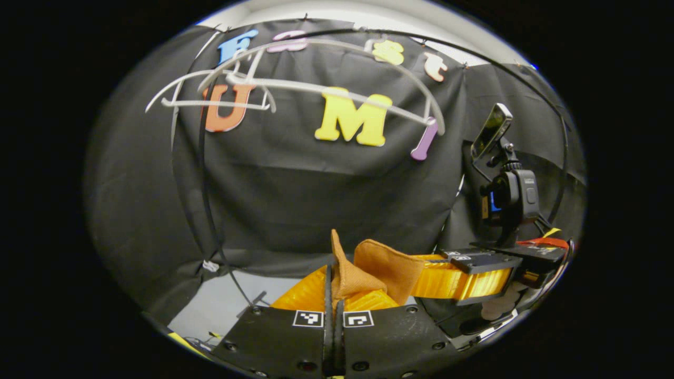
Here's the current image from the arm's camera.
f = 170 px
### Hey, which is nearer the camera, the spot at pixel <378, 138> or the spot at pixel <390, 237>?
the spot at pixel <378, 138>

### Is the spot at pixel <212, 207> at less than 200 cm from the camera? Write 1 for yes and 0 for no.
1

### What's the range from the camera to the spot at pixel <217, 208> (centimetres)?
72.2 cm

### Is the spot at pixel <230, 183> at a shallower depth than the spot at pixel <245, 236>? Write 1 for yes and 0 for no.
1

